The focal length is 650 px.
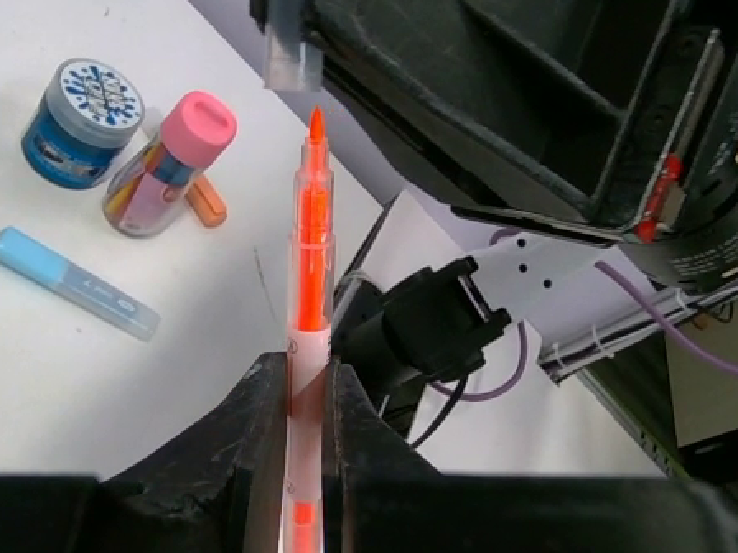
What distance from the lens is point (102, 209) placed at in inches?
18.90

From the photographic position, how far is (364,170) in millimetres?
791

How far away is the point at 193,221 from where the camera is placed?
0.542 metres

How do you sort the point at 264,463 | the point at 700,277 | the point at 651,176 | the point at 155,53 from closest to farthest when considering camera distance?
the point at 264,463, the point at 651,176, the point at 700,277, the point at 155,53

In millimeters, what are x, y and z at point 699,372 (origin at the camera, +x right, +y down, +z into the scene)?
(1817, 533, 3635)

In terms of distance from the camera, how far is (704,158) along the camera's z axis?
6.08 inches

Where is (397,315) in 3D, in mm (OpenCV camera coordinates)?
(22, 30, 498)

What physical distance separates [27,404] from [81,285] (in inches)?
3.41

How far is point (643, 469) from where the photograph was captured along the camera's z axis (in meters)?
0.918

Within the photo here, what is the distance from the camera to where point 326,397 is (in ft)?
0.375

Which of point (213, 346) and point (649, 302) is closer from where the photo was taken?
point (213, 346)

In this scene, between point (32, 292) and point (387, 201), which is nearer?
point (32, 292)

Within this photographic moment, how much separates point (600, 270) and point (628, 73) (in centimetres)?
67.1

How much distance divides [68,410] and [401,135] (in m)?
0.330

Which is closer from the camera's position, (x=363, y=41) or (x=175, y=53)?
(x=363, y=41)

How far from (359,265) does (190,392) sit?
0.261 metres

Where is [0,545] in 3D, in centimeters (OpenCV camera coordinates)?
(-1.8, 1.3, 3.0)

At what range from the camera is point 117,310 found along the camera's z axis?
0.432 metres

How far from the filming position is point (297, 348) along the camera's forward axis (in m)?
0.137

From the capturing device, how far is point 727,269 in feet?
0.779

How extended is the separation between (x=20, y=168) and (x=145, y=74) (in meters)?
0.188

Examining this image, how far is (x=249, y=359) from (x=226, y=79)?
0.326 meters

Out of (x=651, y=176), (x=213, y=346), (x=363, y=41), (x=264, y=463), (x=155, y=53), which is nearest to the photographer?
(x=264, y=463)
